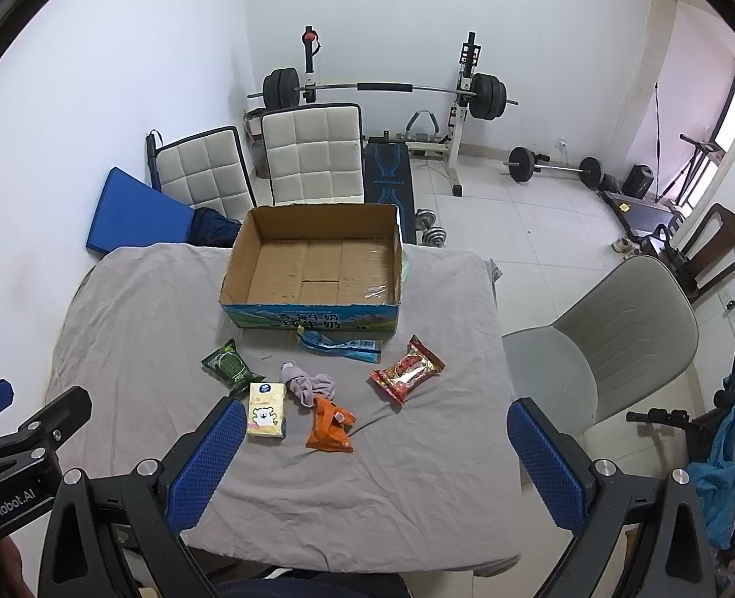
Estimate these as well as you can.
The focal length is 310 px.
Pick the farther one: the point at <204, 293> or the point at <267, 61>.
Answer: the point at <267, 61>
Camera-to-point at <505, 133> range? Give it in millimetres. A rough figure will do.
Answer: approximately 2068 millimetres
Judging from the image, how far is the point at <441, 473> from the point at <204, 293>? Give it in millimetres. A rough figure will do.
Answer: approximately 619 millimetres
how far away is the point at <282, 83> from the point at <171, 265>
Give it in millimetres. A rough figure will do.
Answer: approximately 1387 millimetres
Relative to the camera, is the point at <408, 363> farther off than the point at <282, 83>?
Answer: no
